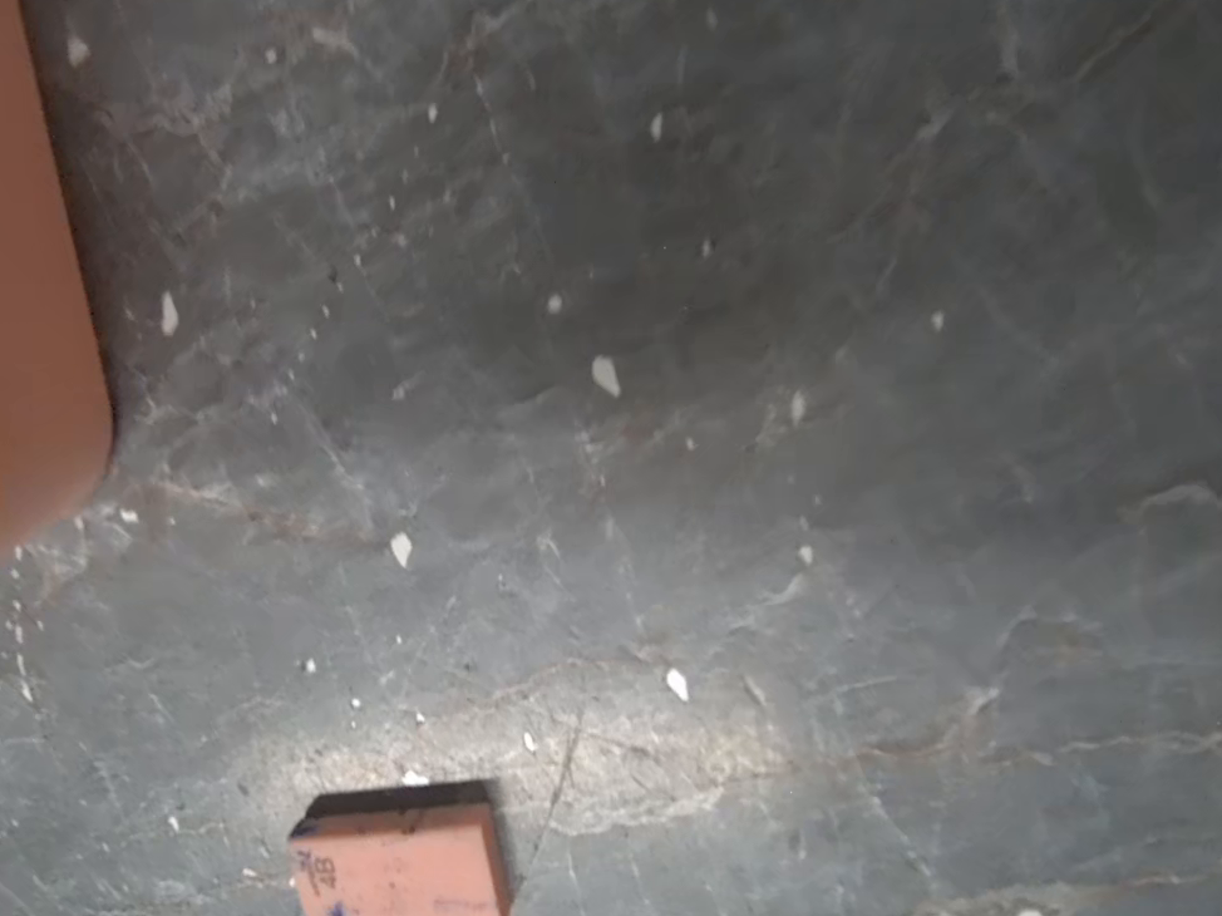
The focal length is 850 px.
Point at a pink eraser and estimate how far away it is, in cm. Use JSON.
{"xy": [400, 877], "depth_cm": 17.8}
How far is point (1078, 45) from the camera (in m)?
0.13
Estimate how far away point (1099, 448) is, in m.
0.14
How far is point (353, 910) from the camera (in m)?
0.18
